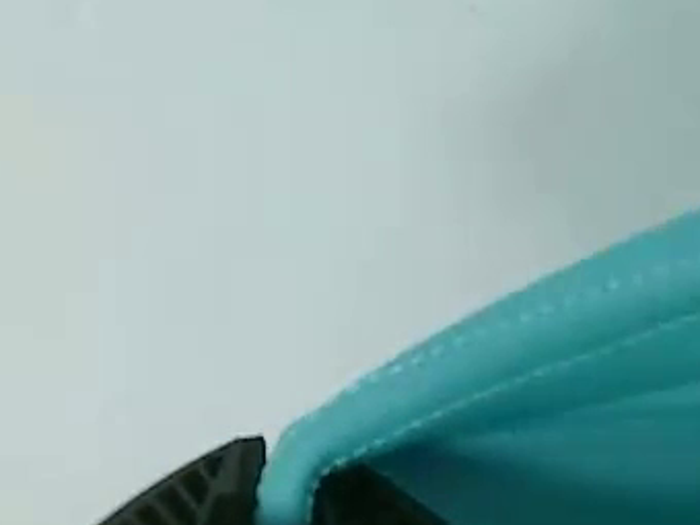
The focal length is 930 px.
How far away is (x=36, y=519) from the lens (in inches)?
15.12

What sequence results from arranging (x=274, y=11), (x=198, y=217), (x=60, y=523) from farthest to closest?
(x=60, y=523)
(x=198, y=217)
(x=274, y=11)

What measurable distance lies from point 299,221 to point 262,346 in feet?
0.18

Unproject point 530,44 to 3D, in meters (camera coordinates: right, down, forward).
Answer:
(0.057, -0.069, 0.299)

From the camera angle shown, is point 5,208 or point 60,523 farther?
point 60,523

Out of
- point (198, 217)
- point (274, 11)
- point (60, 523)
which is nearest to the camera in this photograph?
point (274, 11)

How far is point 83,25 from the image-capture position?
277 mm

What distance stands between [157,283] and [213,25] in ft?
0.31

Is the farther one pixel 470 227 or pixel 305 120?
pixel 470 227

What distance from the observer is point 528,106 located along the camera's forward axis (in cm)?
31.0

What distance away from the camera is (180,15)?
0.28 metres

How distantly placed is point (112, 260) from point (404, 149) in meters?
0.11

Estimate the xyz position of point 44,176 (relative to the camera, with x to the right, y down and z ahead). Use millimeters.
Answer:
(-99, -28, 300)

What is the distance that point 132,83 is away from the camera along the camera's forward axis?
0.945 ft

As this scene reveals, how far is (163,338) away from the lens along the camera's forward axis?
1.115 ft

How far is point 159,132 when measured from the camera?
0.977 feet

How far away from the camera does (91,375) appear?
34.4 cm

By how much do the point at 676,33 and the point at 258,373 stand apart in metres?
0.19

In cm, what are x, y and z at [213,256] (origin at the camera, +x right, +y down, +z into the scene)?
(-4.8, -0.2, 32.3)

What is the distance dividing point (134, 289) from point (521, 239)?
140 mm

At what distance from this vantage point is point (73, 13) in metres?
0.28

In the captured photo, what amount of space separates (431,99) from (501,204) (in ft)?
0.16

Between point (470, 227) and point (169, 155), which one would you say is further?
point (470, 227)
